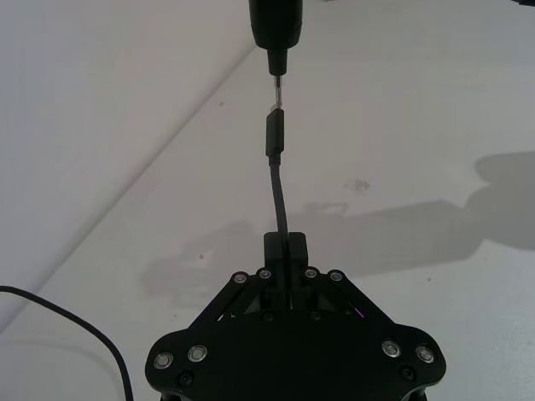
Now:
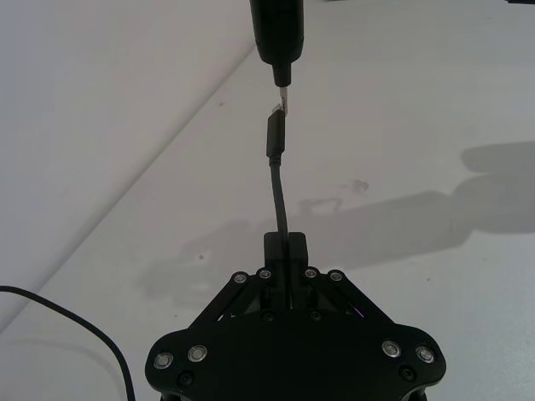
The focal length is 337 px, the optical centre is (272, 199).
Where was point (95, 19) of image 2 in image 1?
[95, 18]
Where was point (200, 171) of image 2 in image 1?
[199, 171]
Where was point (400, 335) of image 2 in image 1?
on the gripper
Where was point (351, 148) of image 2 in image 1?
[351, 149]
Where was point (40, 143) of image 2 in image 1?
[39, 143]
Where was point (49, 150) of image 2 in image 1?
[48, 150]
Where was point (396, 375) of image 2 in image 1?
on the gripper
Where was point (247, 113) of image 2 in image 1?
[246, 113]
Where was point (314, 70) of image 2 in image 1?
[314, 71]
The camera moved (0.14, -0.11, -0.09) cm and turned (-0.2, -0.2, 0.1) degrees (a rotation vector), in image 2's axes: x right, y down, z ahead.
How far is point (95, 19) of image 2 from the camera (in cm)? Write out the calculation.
Same point in image 1: (95, 18)
Lens distortion: small
Corrected for the turn = (95, 18) rotated by (0.2, 0.2, -0.1) degrees = (96, 17)
Shift in y = 17 − 19 = -2 px, too small to triangulate
Depth ≈ 35.5 cm
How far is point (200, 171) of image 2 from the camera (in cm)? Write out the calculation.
Same point in image 1: (199, 171)
Lens distortion: small
Corrected for the turn = (199, 171) rotated by (0.2, 0.2, -0.1) degrees = (200, 170)
Shift in y = 170 − 171 = -1 px, too small to triangulate
Depth ≈ 44.2 cm
